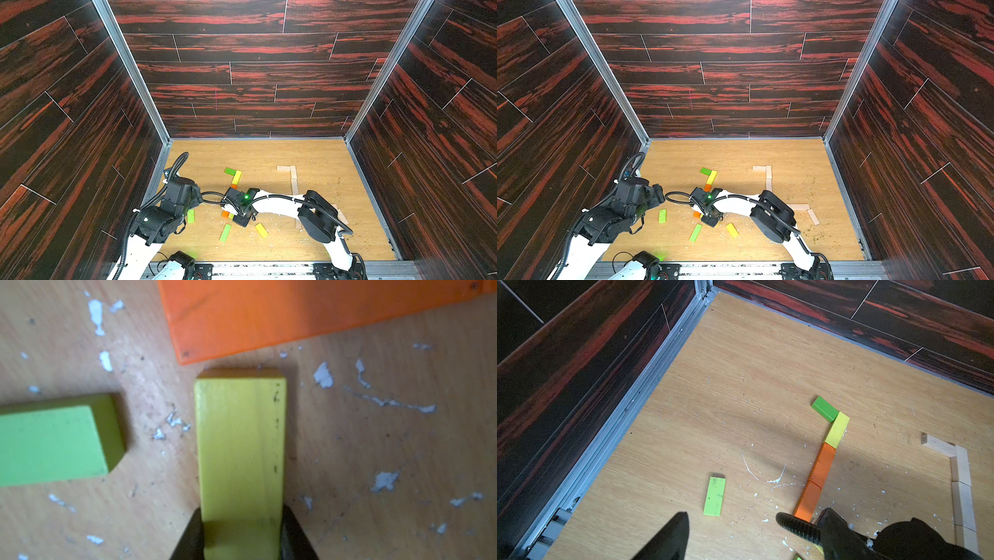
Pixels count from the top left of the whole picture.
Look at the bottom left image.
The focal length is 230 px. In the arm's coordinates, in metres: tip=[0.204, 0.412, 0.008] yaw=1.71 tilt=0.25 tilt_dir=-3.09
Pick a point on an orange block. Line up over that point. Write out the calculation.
Orange block: pixel (313, 286)
Going straight down, the gripper lands at: (236, 520)
Error right in the picture: about 0.021 m
Error up in the picture: about 0.083 m
Picture right, in the arm's axes = (cos(yaw), sin(yaw)) = (cos(1.71), sin(1.71)) = (-0.139, 0.990)
Picture up, in the arm's axes = (-sin(yaw), cos(yaw)) = (-0.990, -0.139)
Move = error right * picture right + error up * picture up = 0.021 * (-0.139, 0.990) + 0.083 * (-0.990, -0.139) = (-0.085, 0.009) m
Target = tip + move = (0.204, 0.412) + (-0.085, 0.009) = (0.119, 0.421) m
Distance to move = sqrt((-0.085)^2 + 0.009^2) = 0.085 m
Lined up before moving (within 0.02 m)? 0.085 >= 0.02, so no
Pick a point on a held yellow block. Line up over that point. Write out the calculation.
Held yellow block: pixel (241, 442)
Going straight down, the gripper lands at: (236, 520)
Error right in the picture: about 0.000 m
Error up in the picture: about 0.038 m
Picture right, in the arm's axes = (cos(yaw), sin(yaw)) = (cos(1.71), sin(1.71)) = (-0.139, 0.990)
Picture up, in the arm's axes = (-sin(yaw), cos(yaw)) = (-0.990, -0.139)
Move = error right * picture right + error up * picture up = 0.000 * (-0.139, 0.990) + 0.038 * (-0.990, -0.139) = (-0.038, -0.005) m
Target = tip + move = (0.204, 0.412) + (-0.038, -0.005) = (0.166, 0.407) m
Distance to move = sqrt((-0.038)^2 + (-0.005)^2) = 0.038 m
Lined up before moving (within 0.02 m)? 0.038 >= 0.02, so no
